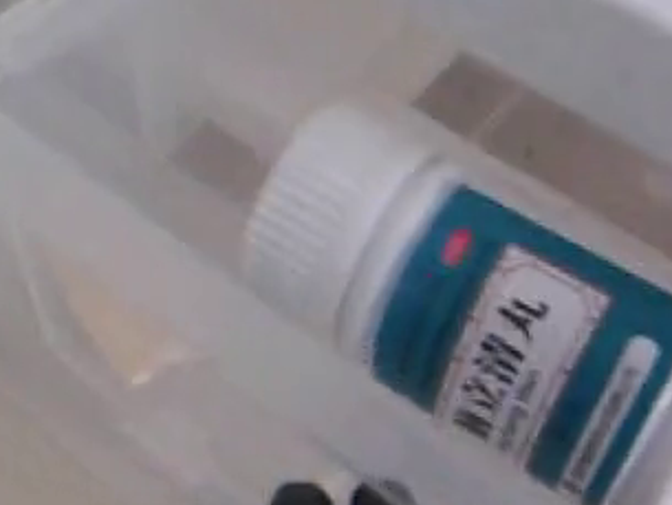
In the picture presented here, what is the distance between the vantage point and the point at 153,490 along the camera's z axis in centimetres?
34.5

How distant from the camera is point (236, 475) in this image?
13.55 inches

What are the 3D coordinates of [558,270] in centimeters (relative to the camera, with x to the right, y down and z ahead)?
(3.9, 0.3, 18.7)

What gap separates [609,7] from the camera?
0.143 meters

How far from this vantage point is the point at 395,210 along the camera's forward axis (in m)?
0.204

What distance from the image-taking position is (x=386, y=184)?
205 mm

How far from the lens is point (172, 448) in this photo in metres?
0.354

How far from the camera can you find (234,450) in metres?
0.343

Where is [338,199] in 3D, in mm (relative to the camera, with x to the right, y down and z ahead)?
(0, -10, 210)

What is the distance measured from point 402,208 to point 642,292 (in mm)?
47

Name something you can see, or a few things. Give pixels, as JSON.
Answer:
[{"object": "white bottle", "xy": [503, 316]}]

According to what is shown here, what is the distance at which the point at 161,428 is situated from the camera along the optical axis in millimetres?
357
